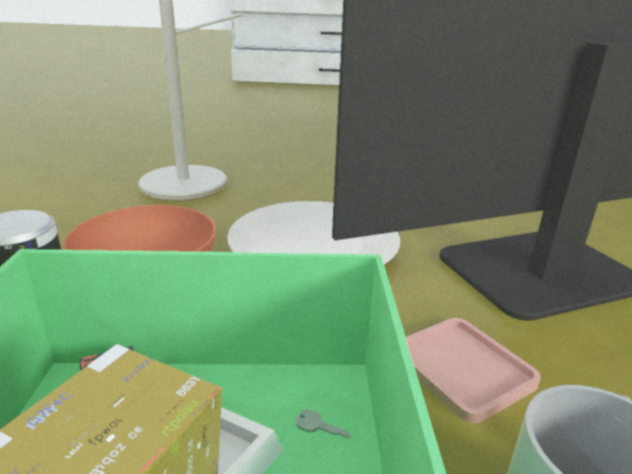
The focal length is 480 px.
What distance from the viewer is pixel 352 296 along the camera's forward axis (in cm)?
42.1

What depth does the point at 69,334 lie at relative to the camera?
1.418ft

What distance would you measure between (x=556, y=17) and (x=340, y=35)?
1.454 m

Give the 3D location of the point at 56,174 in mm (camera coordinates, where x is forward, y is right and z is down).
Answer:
(905, -487, -117)

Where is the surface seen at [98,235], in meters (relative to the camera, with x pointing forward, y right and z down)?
(0.612, -0.277, -0.002)

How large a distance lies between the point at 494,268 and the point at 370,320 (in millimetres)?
264

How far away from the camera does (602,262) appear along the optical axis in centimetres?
63.8

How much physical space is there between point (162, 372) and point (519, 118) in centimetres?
43.2

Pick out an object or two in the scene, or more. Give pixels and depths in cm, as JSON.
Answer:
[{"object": "mug", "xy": [597, 436], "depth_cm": 31.4}, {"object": "key", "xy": [316, 424], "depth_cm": 38.8}, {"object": "monitor", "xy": [529, 128], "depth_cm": 51.5}, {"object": "tray", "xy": [469, 369], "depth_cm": 45.5}]

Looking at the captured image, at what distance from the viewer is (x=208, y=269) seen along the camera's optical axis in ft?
1.330

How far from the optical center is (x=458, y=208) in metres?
0.529

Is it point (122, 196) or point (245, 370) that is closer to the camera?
point (245, 370)

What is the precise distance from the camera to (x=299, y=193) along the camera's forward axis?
0.855 meters

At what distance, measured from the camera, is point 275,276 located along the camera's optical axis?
410 mm

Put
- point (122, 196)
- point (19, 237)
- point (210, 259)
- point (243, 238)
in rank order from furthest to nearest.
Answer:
1. point (122, 196)
2. point (243, 238)
3. point (19, 237)
4. point (210, 259)

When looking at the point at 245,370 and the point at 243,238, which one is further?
the point at 243,238

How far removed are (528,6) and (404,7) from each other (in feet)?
0.435

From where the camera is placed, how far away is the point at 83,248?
1.921ft
